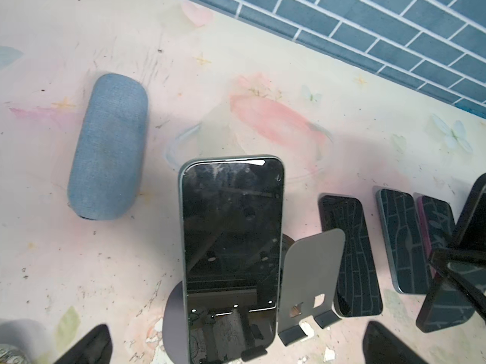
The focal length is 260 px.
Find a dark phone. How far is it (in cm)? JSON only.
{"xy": [230, 252], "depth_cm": 17.1}
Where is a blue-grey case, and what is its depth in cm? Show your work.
Location: (107, 146)
Edge pixels: (95, 220), (129, 77)
Apparent size = √((129 - 95)² + (220 - 77)²) = 147 px
Actual size ≈ 15.9 cm
Distance from the camera = focal length × actual size / apparent size = 260 × 15.9 / 147 = 28.1 cm
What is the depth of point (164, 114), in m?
0.334
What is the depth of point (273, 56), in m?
0.450
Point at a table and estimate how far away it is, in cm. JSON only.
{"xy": [405, 315], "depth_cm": 34.9}
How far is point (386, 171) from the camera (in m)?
0.443
